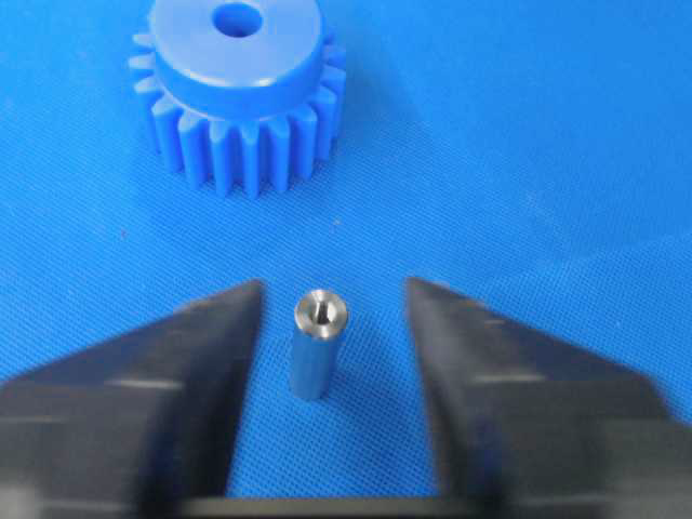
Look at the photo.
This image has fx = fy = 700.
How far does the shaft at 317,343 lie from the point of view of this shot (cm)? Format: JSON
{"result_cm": 15.3}

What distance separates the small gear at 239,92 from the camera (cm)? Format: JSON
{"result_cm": 19.4}

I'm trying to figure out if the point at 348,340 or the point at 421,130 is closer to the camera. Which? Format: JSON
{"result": "point at 348,340"}

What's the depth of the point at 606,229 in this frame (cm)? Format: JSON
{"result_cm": 22.8}

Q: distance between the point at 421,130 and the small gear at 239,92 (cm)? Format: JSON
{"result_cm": 7.2}

